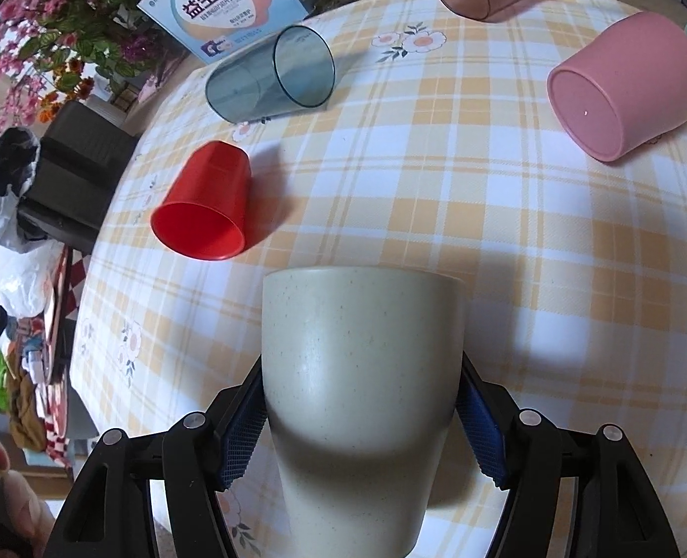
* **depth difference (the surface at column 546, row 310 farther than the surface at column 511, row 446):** 5.0 centimetres
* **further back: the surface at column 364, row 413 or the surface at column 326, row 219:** The surface at column 326, row 219
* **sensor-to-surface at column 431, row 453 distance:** 7.7 centimetres
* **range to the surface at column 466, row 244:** 13.5 centimetres
